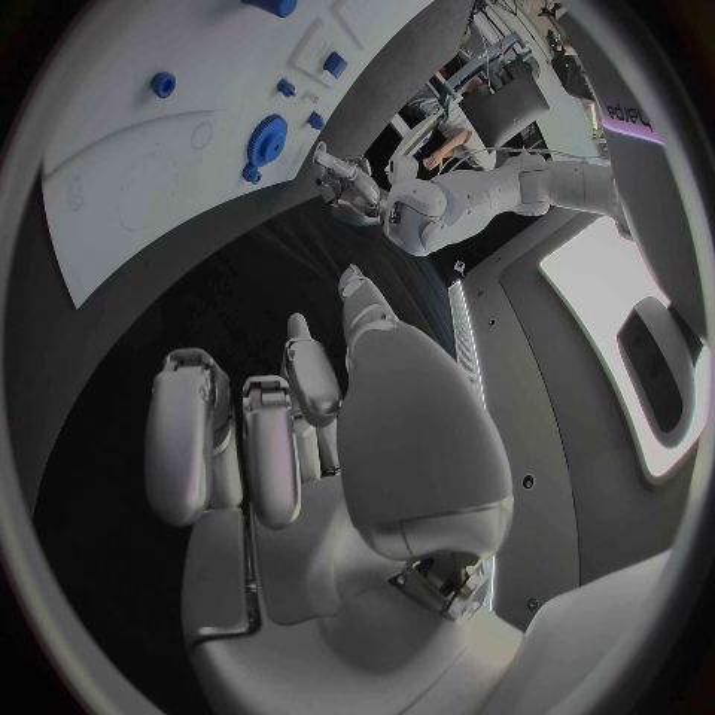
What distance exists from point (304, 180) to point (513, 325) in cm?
219.5

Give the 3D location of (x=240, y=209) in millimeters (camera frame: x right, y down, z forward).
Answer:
(-186, -199, 273)

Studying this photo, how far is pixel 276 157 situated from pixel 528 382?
1.974 metres

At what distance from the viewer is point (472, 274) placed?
2654 millimetres

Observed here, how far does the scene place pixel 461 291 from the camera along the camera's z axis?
2.665m

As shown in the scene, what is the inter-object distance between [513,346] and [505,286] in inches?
32.17

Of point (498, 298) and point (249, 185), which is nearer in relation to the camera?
point (249, 185)

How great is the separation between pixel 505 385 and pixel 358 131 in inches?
72.98

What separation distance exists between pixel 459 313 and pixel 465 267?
0.797m

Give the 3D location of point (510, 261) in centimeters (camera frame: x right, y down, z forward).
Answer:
(215.7, -104.2, 211.0)

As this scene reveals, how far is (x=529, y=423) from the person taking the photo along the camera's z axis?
115.4 cm

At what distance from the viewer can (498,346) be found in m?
1.728

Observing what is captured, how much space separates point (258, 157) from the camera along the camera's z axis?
0.185 meters

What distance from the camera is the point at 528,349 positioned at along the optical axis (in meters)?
1.429

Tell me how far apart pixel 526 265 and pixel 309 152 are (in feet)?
9.108

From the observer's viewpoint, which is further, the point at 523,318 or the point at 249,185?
the point at 523,318

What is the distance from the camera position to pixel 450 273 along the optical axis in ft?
9.421

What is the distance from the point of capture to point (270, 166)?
0.244m

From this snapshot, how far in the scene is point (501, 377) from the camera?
154.3 centimetres

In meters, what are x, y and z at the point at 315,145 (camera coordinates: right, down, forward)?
(-0.072, -0.339, 0.313)
